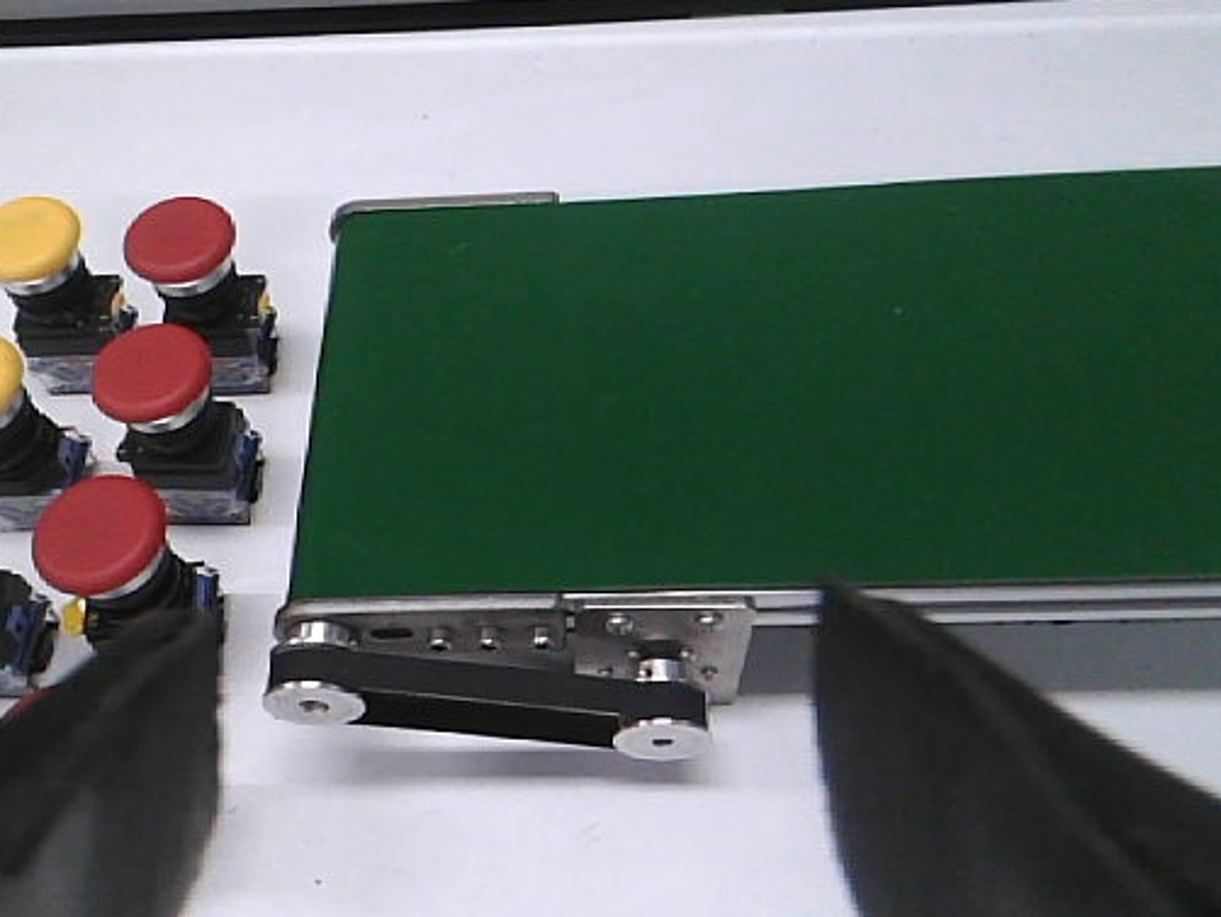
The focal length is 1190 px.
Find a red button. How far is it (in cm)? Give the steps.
Pixel: (181, 239)
Opposite edges: (125, 240), (232, 240)
Size in pixels = 232 - 125 = 107 px
Actual size ~ 3.7 cm
Distance from the camera = focal length * actual size / size in pixels = 1190 * 3.7 / 107 = 41.1 cm
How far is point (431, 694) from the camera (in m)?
0.322
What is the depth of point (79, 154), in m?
0.547
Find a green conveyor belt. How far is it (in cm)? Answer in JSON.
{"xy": [1013, 380], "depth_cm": 35.4}
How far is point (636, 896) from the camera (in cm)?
34.5
